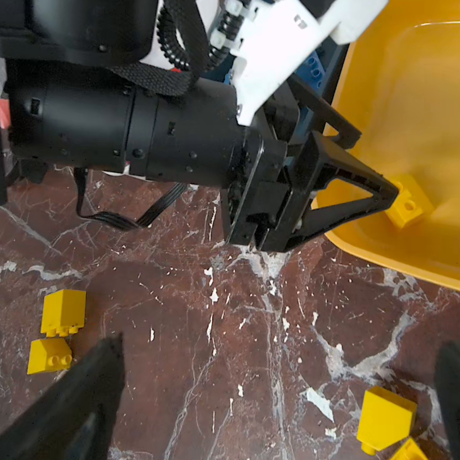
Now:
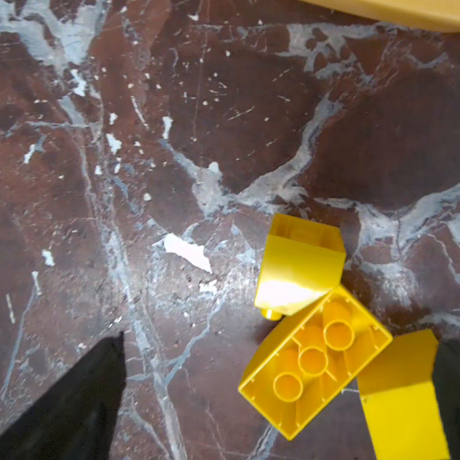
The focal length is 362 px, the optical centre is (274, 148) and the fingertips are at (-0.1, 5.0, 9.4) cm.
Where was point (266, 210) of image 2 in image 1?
[369, 382]
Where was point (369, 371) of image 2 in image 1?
out of view
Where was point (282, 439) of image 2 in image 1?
out of view
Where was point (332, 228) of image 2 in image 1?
[412, 403]
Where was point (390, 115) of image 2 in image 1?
[446, 330]
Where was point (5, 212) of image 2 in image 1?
[224, 356]
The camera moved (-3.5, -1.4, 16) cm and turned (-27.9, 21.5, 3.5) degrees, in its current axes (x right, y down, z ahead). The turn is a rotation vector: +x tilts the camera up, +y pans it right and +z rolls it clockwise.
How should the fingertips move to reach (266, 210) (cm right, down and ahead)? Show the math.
Match in image 1: (369, 382)
Lens distortion: small, but non-square pixels can throw off triangulation
Depth by eye ≈ 17.2 cm
Right of the camera ≈ -0.4 cm
Down from the camera ≈ 2.7 cm
From the fingertips = (right, down, depth) - fingertips = (-0.4, 2.7, 17.2) - (-0.1, 5.0, 9.4) = (-0.3, -2.3, 7.8) cm
Between the fingers? no
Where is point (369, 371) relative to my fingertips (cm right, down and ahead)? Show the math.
Match in image 1: out of view, so can't triangulate
Depth by eye ≈ 15.5 cm
Right of the camera ≈ 4.1 cm
Down from the camera ≈ 8.9 cm
From the fingertips = (right, down, depth) - fingertips = (4.1, 8.9, 15.5) - (-0.1, 5.0, 9.4) = (4.2, 3.9, 6.1) cm
Between the fingers? no
